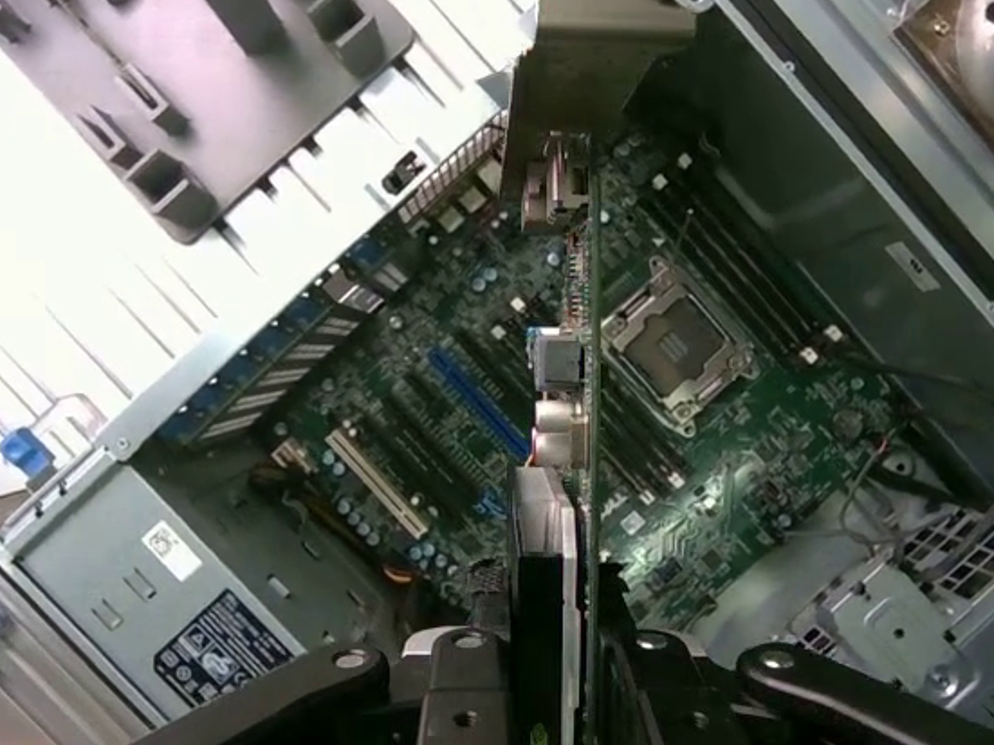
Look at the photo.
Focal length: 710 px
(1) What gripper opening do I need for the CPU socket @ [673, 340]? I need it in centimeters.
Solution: The physical width of the CPU socket @ [673, 340] comes out to 8.3 centimeters.
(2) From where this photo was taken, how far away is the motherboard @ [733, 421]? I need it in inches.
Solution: Seen from the camera, the motherboard @ [733, 421] lies at a depth of 18.1 inches.
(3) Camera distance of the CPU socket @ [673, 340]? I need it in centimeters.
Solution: The estimated depth of the CPU socket @ [673, 340] from the camera is 45.4 centimeters.
